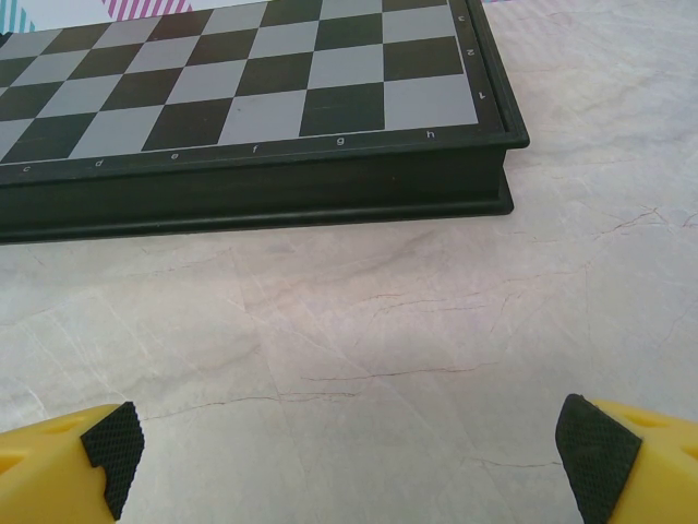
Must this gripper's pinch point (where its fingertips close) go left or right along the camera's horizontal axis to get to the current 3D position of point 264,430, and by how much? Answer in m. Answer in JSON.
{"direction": "left", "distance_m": 0.031}

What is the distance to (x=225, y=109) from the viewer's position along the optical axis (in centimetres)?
21.9

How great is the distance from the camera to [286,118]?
205 mm

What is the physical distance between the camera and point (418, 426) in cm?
15.2

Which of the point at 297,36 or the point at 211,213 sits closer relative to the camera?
the point at 211,213

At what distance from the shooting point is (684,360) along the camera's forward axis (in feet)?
0.501

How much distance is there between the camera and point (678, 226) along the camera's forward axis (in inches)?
7.39

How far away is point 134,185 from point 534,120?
219mm

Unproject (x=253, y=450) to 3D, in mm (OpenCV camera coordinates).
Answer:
(-33, 68, 155)

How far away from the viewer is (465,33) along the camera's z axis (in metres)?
0.231

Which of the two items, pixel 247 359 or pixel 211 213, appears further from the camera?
pixel 211 213

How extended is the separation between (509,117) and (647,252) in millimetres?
83

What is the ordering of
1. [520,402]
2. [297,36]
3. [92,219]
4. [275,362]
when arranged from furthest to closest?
[297,36] > [92,219] > [275,362] > [520,402]

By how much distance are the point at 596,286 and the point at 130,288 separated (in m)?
0.212

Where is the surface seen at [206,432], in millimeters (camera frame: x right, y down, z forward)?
(-52, 64, 161)

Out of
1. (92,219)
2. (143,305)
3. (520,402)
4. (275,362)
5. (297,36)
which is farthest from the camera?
(297,36)

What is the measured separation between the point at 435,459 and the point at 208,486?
0.080 meters

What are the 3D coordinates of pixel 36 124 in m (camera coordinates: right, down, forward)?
(-0.171, -0.077, 0.236)

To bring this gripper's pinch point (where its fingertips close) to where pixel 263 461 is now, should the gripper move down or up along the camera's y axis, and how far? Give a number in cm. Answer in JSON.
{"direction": "down", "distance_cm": 3.5}

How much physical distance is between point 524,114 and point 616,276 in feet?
0.389

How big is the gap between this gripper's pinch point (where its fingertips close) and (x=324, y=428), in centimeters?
6.8

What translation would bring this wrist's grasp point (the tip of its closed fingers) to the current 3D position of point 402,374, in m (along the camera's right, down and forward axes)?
(0.021, 0.008, 0.071)

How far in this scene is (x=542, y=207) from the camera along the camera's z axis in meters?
0.205

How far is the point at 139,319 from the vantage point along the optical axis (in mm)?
198

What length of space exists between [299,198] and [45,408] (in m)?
0.141

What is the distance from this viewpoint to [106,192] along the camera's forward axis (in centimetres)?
21.0

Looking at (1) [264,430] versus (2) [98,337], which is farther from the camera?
(2) [98,337]
